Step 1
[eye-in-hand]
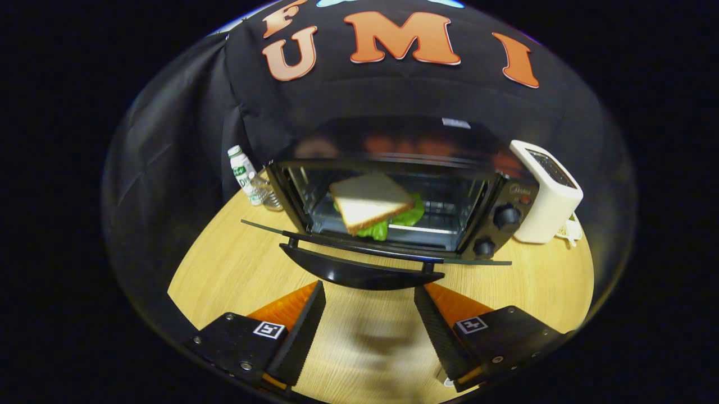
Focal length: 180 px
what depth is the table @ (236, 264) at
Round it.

About 12 inches.

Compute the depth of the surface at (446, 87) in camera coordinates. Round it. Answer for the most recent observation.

Roughly 16 inches.

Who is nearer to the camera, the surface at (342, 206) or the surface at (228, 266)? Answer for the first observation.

The surface at (342, 206) is nearer.

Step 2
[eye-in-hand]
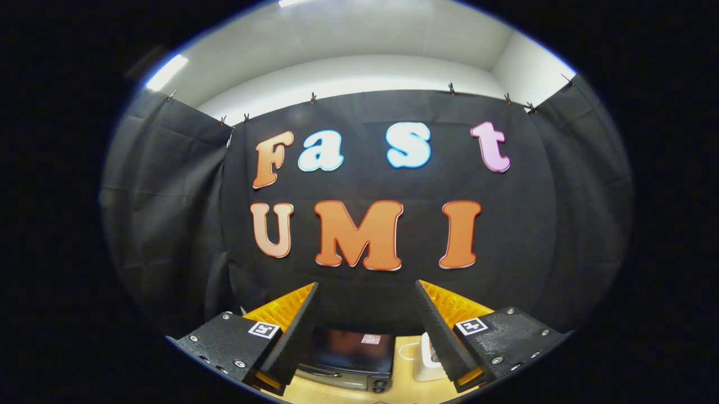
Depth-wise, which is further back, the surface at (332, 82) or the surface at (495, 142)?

The farther one is the surface at (332, 82).

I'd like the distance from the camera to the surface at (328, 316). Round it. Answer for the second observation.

Estimated at 27 inches.

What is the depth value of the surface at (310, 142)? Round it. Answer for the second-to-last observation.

Looks like 9 inches.

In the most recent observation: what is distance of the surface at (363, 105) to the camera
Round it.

Maybe 28 inches.

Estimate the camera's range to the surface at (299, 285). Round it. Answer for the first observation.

Somewhere near 10 inches.

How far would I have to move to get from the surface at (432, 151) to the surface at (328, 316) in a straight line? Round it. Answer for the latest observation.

Straight line: 36 inches.

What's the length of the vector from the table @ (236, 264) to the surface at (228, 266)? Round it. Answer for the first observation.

The distance is about 1 inch.

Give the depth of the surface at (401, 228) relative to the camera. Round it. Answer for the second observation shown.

It's roughly 25 inches from the lens.

